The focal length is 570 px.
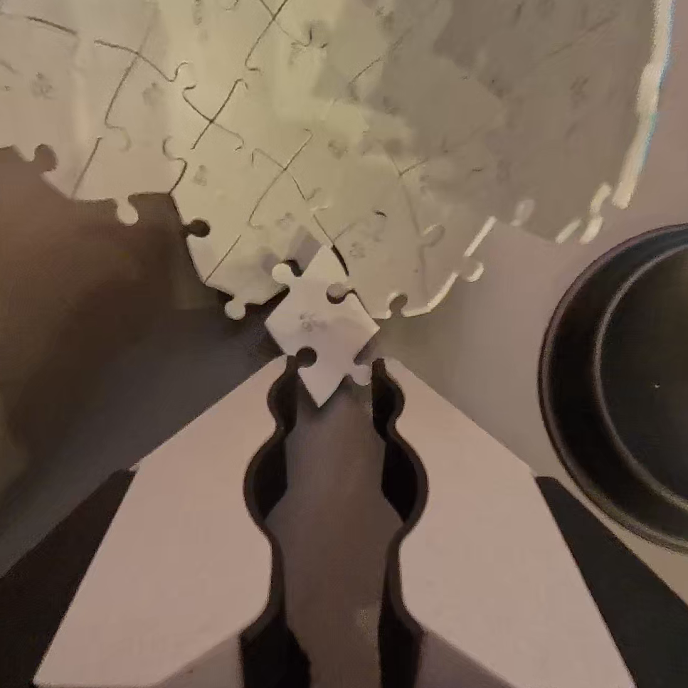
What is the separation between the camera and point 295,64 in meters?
0.15

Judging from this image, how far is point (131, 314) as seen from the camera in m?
0.17

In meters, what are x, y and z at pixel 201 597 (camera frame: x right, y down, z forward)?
(-0.018, 0.033, 0.069)

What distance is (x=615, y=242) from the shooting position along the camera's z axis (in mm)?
170

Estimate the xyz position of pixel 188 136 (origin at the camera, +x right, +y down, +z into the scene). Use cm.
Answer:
(-4.2, -5.3, 16.0)

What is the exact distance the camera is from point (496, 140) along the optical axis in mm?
125

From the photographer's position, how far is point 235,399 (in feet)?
0.37

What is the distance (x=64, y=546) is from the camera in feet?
0.25

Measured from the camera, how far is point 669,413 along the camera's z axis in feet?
0.47

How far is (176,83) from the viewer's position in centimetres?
15.3

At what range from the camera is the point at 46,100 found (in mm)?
136

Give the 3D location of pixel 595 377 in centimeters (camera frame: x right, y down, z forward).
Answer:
(6.4, 1.0, 14.8)
